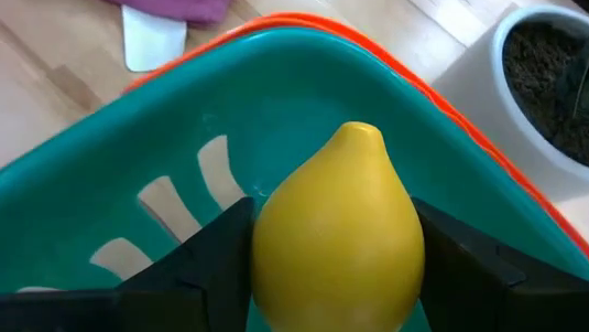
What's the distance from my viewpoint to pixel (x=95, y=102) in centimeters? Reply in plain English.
Approximately 19.2 centimetres.
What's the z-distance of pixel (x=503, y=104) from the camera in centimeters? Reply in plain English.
Looks like 15.5 centimetres.
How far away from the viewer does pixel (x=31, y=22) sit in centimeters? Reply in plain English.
Looks like 19.8 centimetres.
